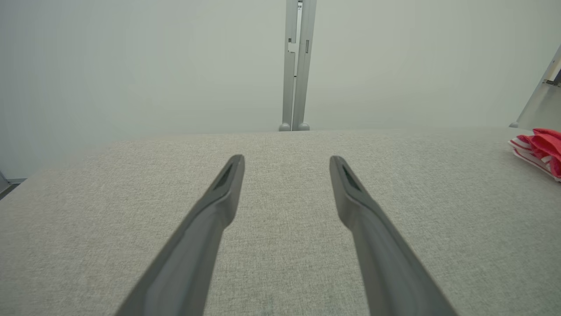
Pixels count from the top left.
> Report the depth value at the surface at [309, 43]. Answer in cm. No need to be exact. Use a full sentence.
The surface at [309, 43] is at a depth of 62 centimeters.
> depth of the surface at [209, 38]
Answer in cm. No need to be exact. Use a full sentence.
The distance from the camera to the surface at [209, 38] is 58 centimeters.
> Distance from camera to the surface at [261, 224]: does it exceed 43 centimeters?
no
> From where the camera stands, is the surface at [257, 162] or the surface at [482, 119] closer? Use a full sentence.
Looking at the surface at [257, 162] and the surface at [482, 119], what sits nearer the lens is the surface at [257, 162].
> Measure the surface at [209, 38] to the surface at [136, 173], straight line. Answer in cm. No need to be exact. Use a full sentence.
The actual distance between the surface at [209, 38] and the surface at [136, 173] is close to 44 centimeters.
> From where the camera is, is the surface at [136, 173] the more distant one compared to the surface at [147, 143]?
no
